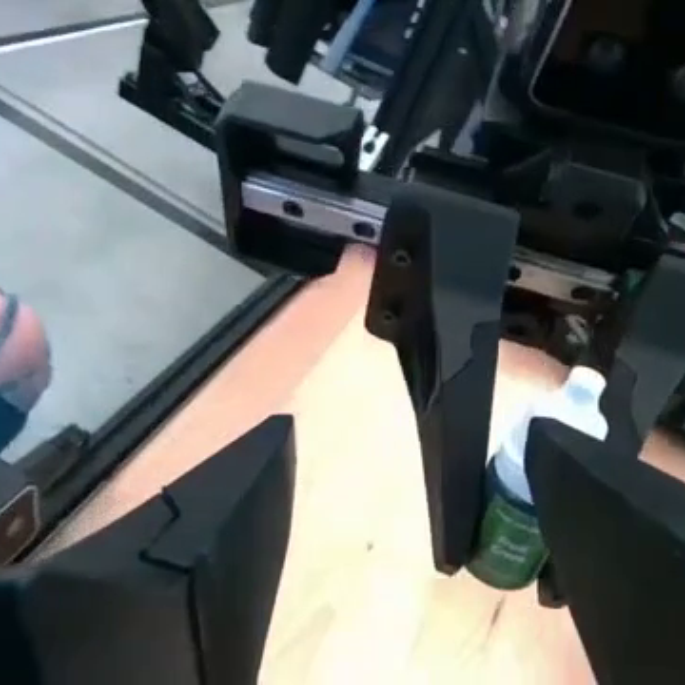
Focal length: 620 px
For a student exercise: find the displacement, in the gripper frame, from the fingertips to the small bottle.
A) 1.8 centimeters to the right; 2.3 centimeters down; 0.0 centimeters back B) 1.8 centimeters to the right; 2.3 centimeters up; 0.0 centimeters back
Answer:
A
